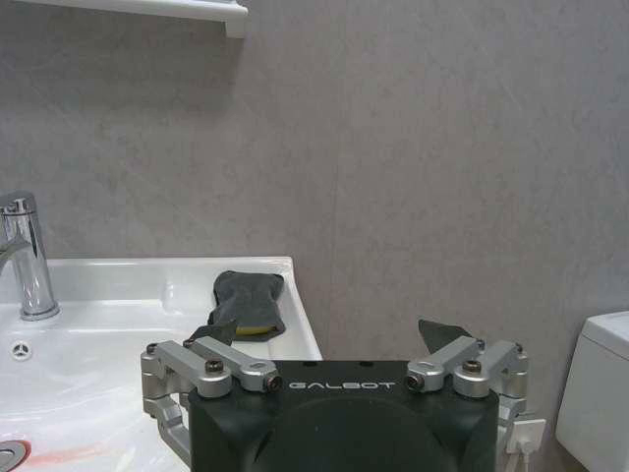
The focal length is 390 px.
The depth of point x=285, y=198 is 26 inches.
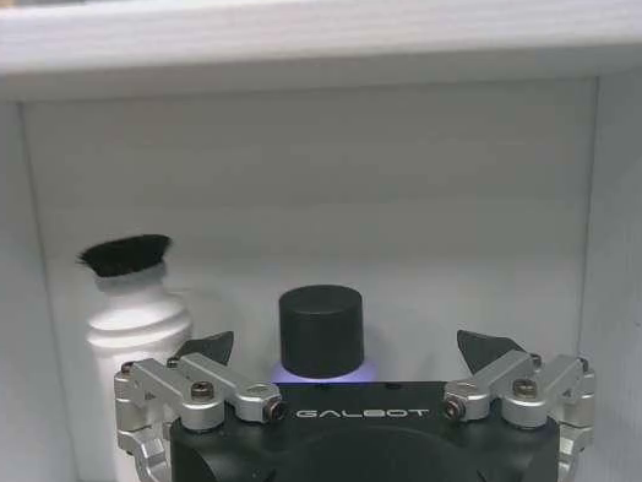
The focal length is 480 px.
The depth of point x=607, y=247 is 8 inches.
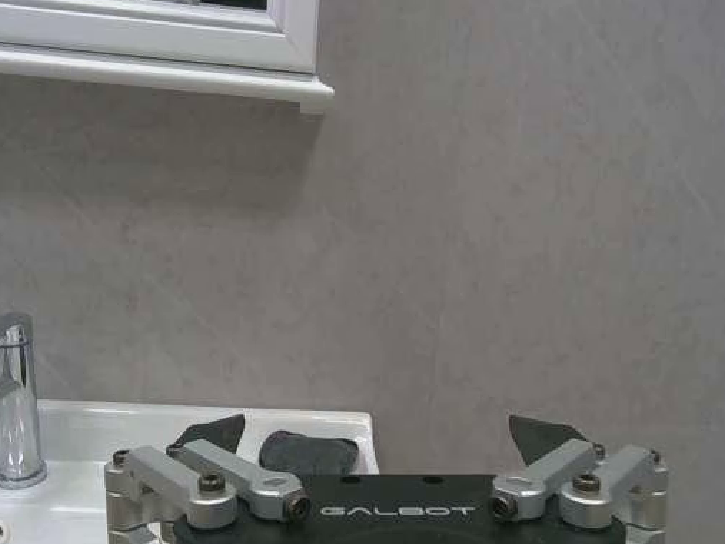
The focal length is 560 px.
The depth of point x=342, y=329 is 27 inches.
